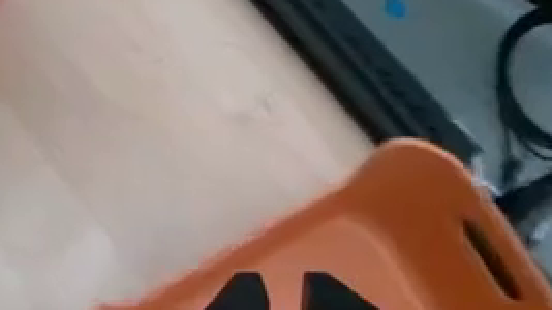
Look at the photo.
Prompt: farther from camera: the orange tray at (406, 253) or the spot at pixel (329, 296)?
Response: The orange tray at (406, 253).

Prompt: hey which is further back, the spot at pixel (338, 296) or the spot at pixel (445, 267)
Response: The spot at pixel (445, 267).

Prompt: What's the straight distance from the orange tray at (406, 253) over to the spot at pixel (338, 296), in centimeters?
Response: 28.1 centimetres.

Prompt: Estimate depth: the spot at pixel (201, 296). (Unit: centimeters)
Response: 34.1 centimetres.

